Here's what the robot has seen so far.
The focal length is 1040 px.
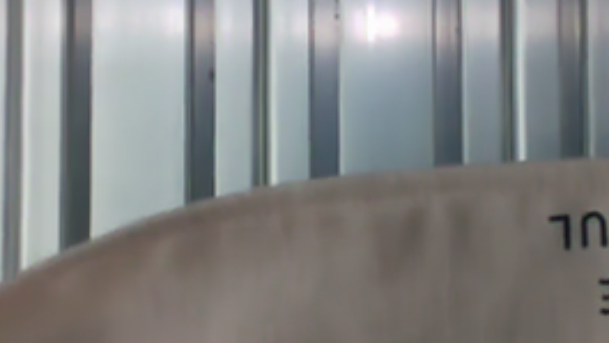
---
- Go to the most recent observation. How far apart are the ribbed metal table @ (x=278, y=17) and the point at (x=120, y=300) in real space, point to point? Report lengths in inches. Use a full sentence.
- Measured point to point, the ribbed metal table @ (x=278, y=17) and the point at (x=120, y=300) are 4 in apart.
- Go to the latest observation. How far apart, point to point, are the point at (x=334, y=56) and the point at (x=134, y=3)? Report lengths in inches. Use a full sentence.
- The direct distance between the point at (x=334, y=56) and the point at (x=134, y=3) works out to 3 in.
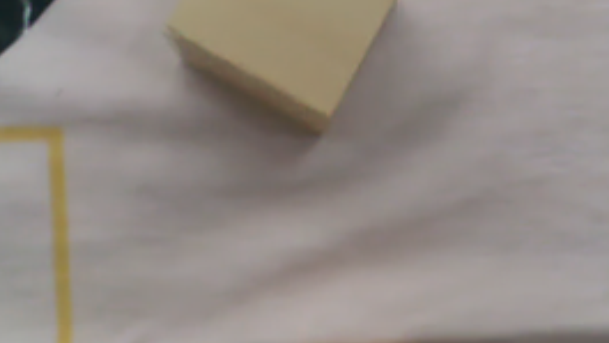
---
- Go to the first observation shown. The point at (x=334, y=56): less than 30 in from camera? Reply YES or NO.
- YES.
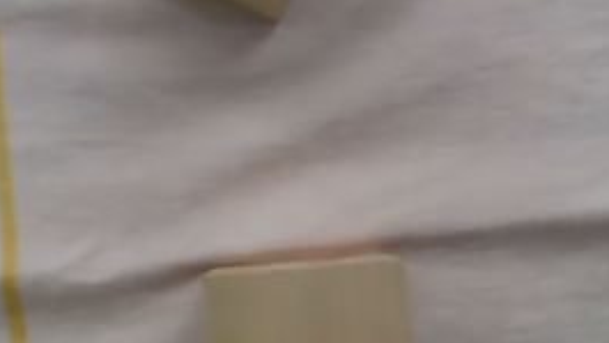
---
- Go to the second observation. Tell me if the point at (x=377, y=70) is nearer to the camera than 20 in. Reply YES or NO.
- YES.
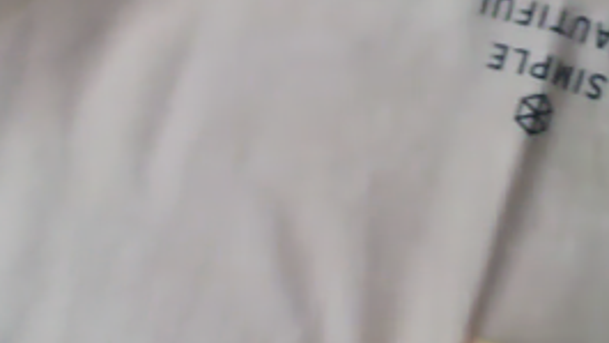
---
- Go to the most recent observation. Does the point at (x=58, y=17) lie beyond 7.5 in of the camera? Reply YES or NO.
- YES.
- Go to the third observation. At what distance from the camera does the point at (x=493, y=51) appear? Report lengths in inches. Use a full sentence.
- The distance from the camera to the point at (x=493, y=51) is 14 in.
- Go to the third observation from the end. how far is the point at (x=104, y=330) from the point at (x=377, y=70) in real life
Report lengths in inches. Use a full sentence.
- The vector from the point at (x=377, y=70) to the point at (x=104, y=330) has a length of 5 in.
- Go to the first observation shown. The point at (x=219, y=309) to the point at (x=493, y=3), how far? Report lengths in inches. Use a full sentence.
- The actual distance between the point at (x=219, y=309) and the point at (x=493, y=3) is close to 5 in.
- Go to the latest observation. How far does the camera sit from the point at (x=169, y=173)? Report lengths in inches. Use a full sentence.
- Seen from the camera, the point at (x=169, y=173) lies at a depth of 18 in.
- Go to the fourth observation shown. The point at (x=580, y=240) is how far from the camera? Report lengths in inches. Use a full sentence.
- The scene depth at the point at (x=580, y=240) is 18 in.
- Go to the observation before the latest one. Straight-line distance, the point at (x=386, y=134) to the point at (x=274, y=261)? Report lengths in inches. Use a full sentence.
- A straight line from the point at (x=386, y=134) to the point at (x=274, y=261) would be 2 in long.
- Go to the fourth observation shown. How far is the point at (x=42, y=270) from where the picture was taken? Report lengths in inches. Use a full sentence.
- The depth of the point at (x=42, y=270) is 18 in.
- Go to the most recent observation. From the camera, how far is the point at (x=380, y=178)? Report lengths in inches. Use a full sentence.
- The camera is separated from the point at (x=380, y=178) by 18 in.
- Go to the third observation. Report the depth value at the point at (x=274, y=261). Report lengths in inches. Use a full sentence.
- The point at (x=274, y=261) is at a depth of 14 in.
